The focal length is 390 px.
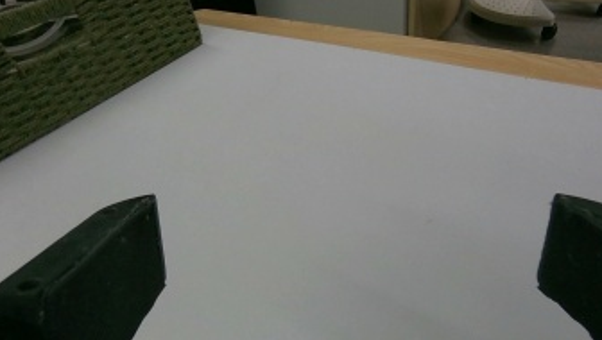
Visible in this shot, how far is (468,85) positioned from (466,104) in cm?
3.7

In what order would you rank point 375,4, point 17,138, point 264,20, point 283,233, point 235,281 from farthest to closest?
1. point 375,4
2. point 264,20
3. point 17,138
4. point 283,233
5. point 235,281

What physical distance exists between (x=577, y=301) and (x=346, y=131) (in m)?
0.290

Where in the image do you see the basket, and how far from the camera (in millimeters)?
(51, 76), 429 millimeters

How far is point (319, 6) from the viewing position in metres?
1.639

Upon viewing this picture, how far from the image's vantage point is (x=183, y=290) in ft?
0.848

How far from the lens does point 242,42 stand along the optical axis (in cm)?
55.4

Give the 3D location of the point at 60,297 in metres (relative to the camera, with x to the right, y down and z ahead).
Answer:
(-0.037, 0.020, 0.061)

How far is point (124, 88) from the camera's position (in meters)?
0.497

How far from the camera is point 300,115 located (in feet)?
1.289

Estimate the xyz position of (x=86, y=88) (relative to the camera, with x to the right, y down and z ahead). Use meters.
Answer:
(-0.247, -0.094, 0.460)

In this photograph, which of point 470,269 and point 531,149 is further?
point 531,149

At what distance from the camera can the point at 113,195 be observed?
0.344 metres

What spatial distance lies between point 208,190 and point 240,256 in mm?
79

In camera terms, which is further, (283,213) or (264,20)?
(264,20)

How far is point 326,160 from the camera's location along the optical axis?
13.20 inches

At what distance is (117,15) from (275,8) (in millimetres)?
1401

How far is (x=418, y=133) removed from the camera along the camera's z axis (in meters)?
0.344
